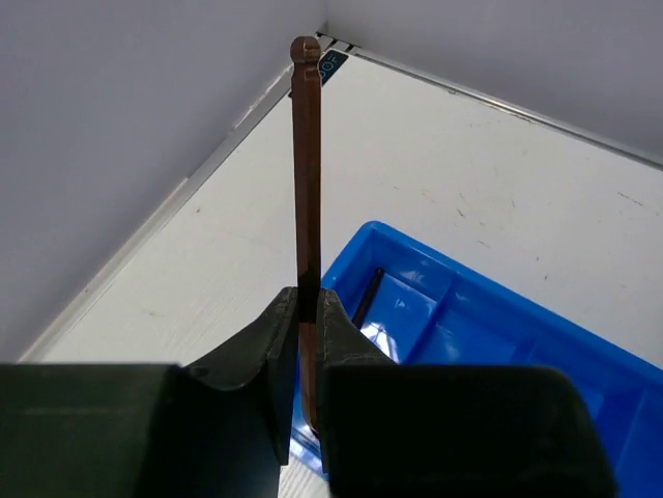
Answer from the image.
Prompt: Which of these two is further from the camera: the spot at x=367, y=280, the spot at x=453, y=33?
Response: the spot at x=453, y=33

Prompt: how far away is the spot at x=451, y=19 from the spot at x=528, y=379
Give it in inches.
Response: ~23.6 in

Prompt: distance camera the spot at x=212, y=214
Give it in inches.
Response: ~19.3 in

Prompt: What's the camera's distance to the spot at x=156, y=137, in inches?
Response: ~18.3 in

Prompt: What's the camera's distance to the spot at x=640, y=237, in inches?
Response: ~16.7 in

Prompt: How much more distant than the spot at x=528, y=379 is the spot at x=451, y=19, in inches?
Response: ~19.2 in

